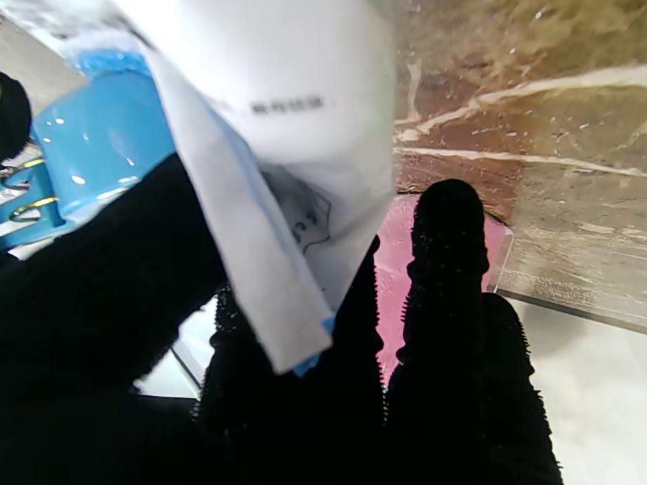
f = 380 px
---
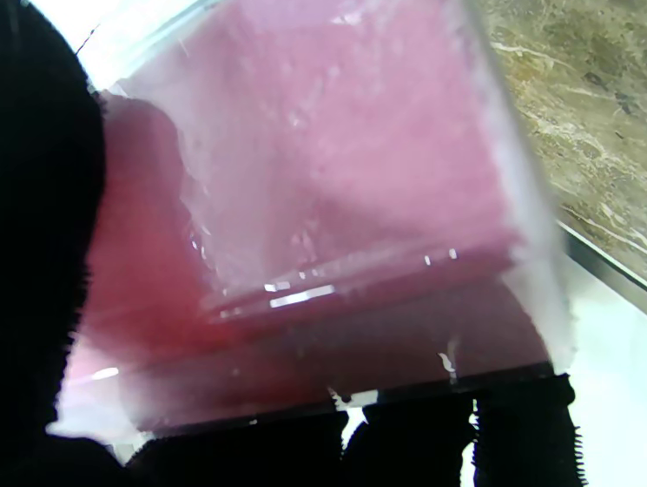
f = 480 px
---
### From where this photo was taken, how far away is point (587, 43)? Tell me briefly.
Around 9.5 in.

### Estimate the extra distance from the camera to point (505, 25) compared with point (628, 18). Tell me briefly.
Close to 2.8 in.

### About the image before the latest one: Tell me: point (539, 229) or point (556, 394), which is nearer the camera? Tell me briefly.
Should be point (539, 229).

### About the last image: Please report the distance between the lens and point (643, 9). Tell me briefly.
About 7.9 in from the camera.

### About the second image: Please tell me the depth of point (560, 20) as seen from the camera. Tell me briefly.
Somewhere near 9.6 in.

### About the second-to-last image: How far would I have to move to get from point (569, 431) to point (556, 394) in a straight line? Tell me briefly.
Straight line: 1.8 in.

